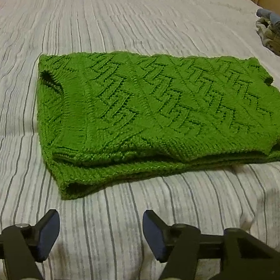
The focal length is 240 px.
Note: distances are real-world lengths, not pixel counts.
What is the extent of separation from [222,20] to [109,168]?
774 millimetres

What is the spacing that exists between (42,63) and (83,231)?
0.269m

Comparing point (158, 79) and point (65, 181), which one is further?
point (158, 79)

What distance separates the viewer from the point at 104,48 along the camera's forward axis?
0.508m

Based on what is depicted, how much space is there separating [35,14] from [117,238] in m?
0.785

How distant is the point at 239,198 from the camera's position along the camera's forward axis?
8.30 inches

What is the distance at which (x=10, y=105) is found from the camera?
1.026ft

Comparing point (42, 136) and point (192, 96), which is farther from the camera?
point (192, 96)

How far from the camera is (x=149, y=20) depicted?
67.5 centimetres

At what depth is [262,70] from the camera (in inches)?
16.07

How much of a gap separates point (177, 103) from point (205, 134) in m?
0.069

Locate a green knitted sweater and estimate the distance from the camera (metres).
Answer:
[158, 114], 0.282 metres

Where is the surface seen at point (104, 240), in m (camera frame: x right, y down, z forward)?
(-0.027, 0.079, 0.183)

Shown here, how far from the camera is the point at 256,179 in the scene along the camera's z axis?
8.86 inches

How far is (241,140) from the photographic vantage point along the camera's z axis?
240 mm

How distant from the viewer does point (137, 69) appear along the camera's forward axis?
1.132 feet

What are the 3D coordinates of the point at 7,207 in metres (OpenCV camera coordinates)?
(-0.115, 0.059, 0.189)

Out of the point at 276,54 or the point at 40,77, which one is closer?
the point at 40,77
